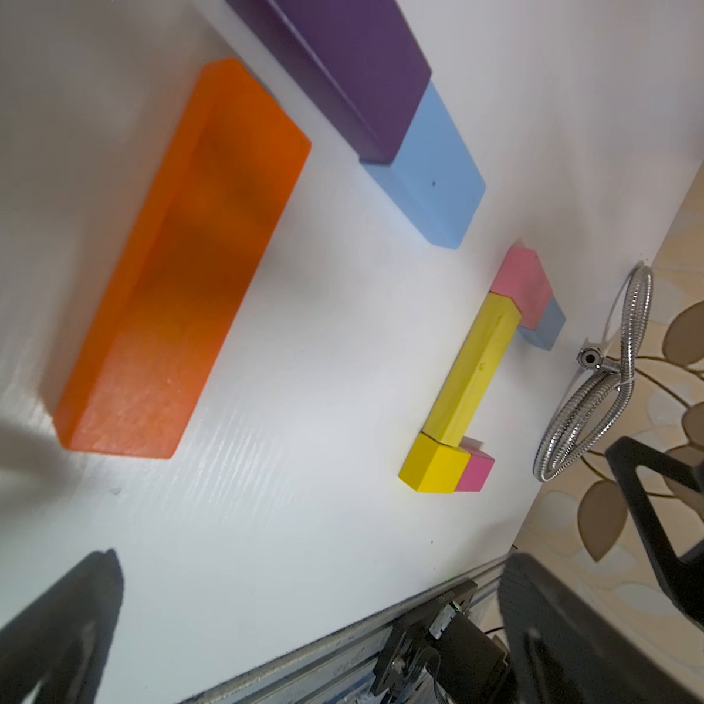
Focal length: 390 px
**Work out how far the light blue block seen at (544, 333) is from the pink block seen at (521, 282).**
about 8.1 cm

**Please tell me the depth of the pink block seen at (521, 282) as seen from the camera.**
about 22.8 cm

**What is the maximum extent of the orange block seen at (239, 150)?**
about 8.9 cm

**Which is closest to the camera between the light blue block seen at (544, 333) and the purple block seen at (345, 47)?**
the purple block

